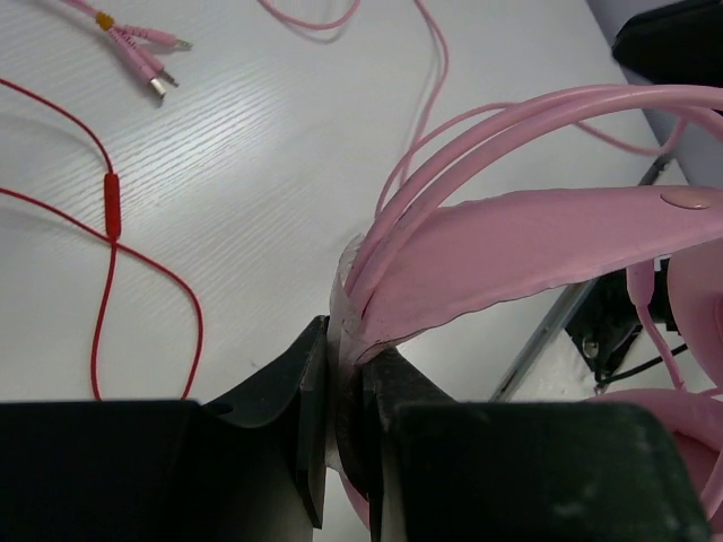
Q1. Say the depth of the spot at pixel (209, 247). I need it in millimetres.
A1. 327 mm

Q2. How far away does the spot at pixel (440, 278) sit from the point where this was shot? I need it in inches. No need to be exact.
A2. 4 in

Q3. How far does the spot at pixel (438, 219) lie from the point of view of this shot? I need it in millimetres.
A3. 129 mm

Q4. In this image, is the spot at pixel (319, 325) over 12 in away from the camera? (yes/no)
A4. no

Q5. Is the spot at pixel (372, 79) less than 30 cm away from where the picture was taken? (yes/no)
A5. no

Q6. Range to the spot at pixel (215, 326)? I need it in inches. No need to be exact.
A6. 13 in

